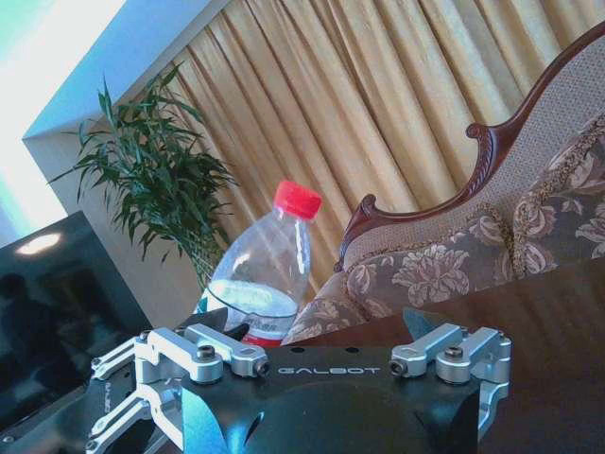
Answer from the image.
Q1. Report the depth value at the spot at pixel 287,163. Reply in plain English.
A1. Somewhere near 2.54 metres.

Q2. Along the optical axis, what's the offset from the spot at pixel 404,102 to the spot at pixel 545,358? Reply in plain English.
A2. Just about -1.75 metres.

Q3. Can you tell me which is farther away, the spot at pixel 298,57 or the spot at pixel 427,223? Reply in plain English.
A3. My answer is the spot at pixel 298,57.

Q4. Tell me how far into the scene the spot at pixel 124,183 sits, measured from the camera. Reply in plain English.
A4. It's about 2.16 metres away.

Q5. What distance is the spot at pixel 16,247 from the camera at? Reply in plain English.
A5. Maybe 2.20 metres.

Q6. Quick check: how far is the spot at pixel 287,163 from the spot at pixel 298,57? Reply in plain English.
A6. The distance is about 0.67 metres.

